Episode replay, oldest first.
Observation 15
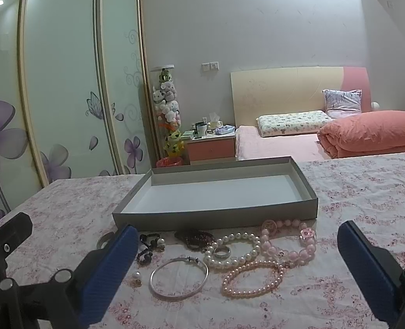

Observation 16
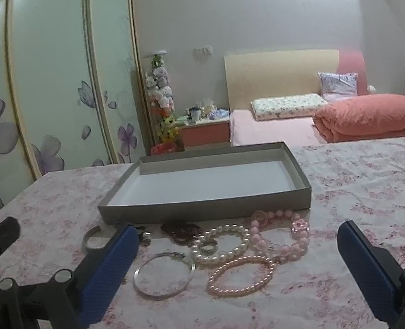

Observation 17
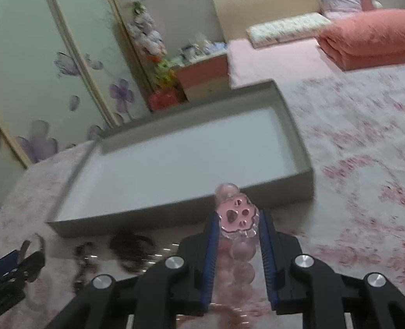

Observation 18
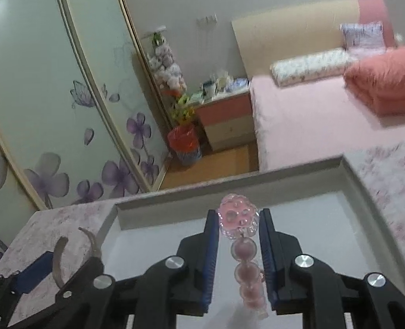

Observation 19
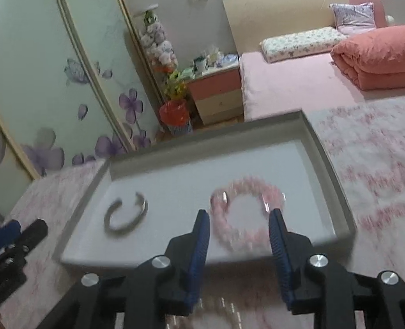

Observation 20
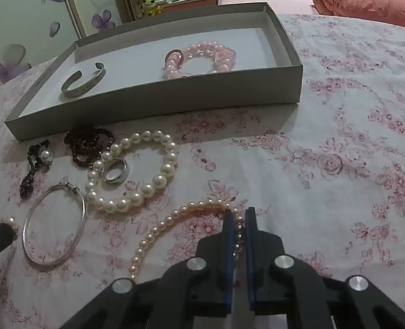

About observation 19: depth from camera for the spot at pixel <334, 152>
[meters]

0.26

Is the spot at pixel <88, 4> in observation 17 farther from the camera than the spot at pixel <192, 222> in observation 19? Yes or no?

Yes.

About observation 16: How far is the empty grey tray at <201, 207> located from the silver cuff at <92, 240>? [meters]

0.18

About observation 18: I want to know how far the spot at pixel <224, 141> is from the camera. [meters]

2.05

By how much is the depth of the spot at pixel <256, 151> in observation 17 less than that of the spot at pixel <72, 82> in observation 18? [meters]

0.97

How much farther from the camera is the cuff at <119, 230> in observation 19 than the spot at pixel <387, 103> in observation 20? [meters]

0.12

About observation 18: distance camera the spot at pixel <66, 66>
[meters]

1.20

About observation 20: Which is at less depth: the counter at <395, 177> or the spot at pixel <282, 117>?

counter at <395, 177>

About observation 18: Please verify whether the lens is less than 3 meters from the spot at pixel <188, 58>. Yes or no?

Yes.

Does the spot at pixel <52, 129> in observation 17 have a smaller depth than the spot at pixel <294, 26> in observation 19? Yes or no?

Yes.

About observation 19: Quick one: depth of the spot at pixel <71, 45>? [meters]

1.26

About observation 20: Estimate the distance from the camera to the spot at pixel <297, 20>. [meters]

0.30

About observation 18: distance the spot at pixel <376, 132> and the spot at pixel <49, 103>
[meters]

1.58

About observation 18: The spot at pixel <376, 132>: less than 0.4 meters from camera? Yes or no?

No.

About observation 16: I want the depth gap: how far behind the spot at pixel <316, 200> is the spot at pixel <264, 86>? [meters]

1.86

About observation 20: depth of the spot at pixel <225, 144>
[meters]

0.17

